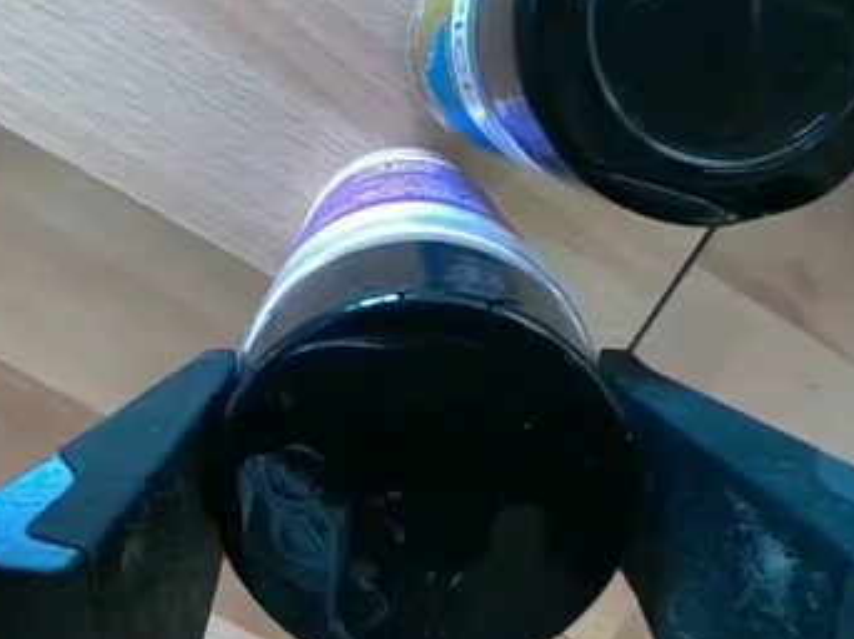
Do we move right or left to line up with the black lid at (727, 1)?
Right
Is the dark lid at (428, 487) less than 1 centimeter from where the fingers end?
No
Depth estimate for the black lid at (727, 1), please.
About 7.9 centimeters
